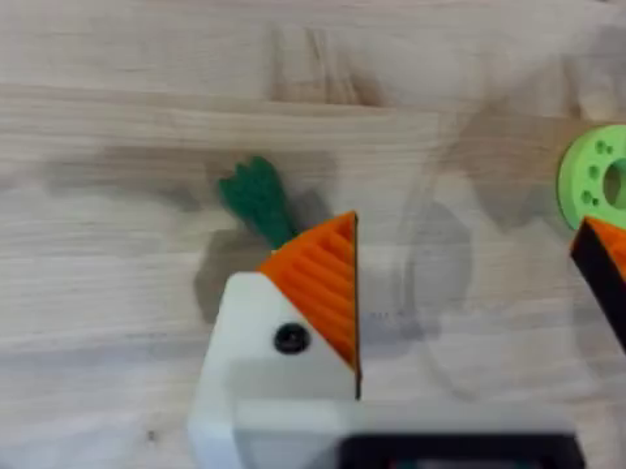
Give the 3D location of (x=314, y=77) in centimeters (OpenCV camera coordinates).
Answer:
(0.2, -10.5, 31.9)

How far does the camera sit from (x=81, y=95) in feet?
0.942

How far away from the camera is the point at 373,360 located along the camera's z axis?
1.053ft

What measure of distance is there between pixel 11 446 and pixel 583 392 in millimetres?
389

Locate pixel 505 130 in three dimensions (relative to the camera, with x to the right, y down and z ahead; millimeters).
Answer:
(147, -79, 352)

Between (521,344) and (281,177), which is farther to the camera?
(521,344)

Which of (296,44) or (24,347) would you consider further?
(296,44)

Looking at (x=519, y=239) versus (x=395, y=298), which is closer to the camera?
(x=395, y=298)

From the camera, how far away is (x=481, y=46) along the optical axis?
0.350 m

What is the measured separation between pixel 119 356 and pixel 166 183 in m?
0.105

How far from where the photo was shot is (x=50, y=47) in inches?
11.21

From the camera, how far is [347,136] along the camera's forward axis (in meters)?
0.323

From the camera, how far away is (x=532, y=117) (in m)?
0.358

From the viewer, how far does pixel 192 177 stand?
299mm

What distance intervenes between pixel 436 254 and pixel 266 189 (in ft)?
0.424

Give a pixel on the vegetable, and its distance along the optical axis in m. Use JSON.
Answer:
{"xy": [258, 202], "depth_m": 0.297}

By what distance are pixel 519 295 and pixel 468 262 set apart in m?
0.051

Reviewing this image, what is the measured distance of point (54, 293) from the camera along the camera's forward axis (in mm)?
279
